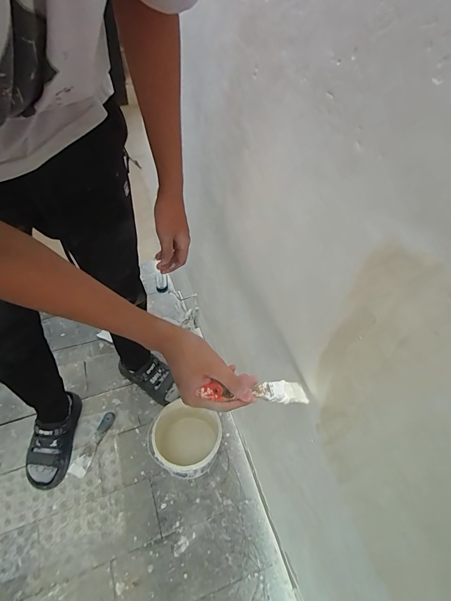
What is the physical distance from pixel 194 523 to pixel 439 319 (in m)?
0.937

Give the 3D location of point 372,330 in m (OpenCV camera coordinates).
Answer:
(0.144, 0.030, 0.309)

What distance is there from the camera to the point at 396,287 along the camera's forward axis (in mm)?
268

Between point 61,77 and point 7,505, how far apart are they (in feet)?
3.598

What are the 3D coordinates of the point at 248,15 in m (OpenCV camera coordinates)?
(0.028, -0.356, 0.396)

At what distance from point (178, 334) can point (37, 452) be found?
0.830 m

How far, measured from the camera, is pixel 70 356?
1.311m

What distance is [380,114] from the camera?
244 mm

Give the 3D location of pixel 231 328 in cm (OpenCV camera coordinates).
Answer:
(1.6, 7.1, 80.6)

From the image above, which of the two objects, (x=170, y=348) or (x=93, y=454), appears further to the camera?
(x=93, y=454)

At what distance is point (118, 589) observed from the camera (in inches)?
31.75

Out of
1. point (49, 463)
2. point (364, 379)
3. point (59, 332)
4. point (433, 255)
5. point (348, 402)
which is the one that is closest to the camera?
point (433, 255)

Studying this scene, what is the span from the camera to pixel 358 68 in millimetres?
253

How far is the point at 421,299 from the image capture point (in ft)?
0.818

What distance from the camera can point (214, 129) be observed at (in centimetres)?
59.6

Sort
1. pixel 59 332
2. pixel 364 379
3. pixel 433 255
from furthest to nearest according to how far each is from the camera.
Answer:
pixel 59 332
pixel 364 379
pixel 433 255

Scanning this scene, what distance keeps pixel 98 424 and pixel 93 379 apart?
0.171 m

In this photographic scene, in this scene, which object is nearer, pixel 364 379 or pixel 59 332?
pixel 364 379

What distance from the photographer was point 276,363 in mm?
572

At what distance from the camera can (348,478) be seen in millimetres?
432

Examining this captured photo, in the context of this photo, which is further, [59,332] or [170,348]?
[59,332]

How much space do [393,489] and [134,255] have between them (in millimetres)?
589

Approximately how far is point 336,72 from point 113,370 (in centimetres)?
111.8
